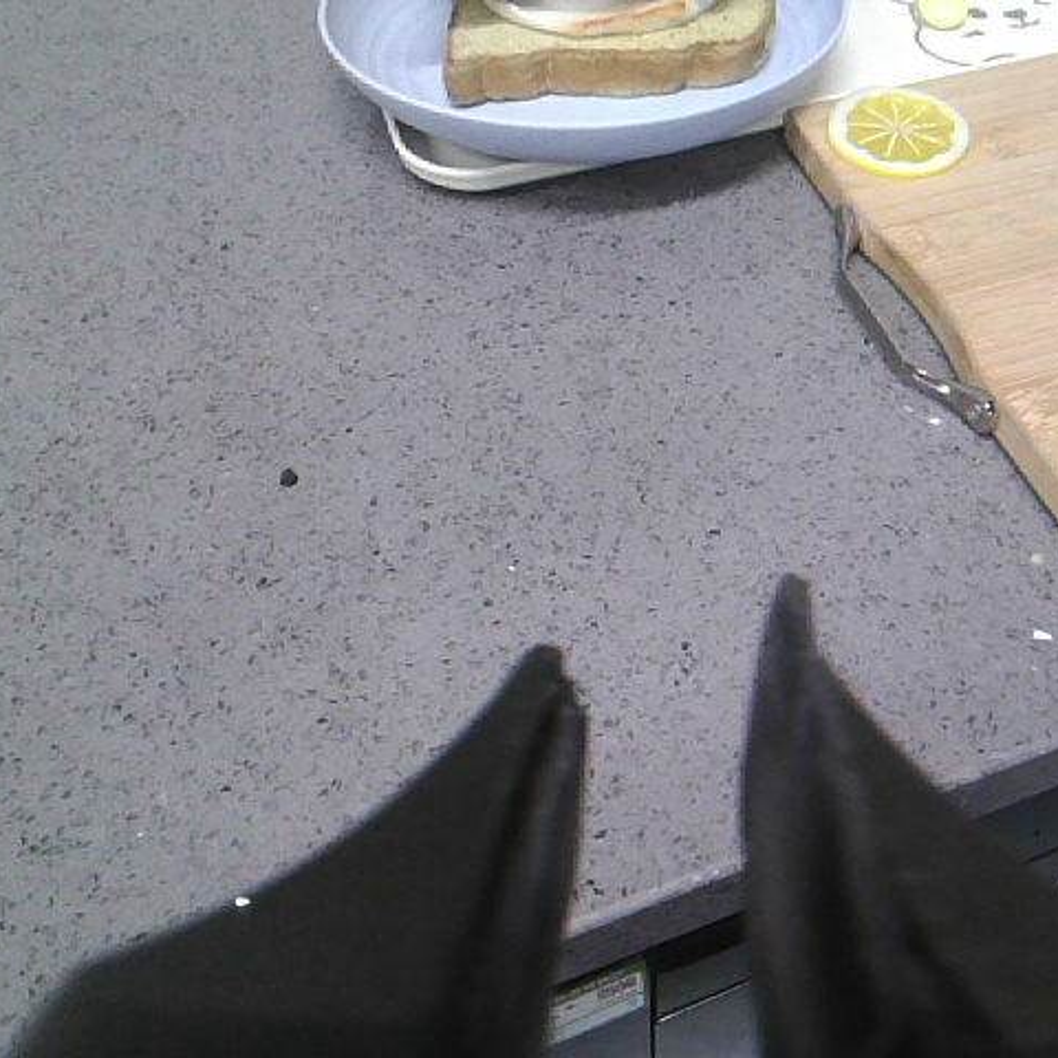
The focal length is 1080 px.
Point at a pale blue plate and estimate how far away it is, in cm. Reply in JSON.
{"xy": [384, 42], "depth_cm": 47.6}
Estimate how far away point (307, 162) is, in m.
0.46
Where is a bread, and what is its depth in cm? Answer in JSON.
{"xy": [497, 60], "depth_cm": 43.9}
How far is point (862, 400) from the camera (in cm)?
37.5
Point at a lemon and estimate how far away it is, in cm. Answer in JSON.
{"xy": [889, 131], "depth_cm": 43.7}
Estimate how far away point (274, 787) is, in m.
0.29
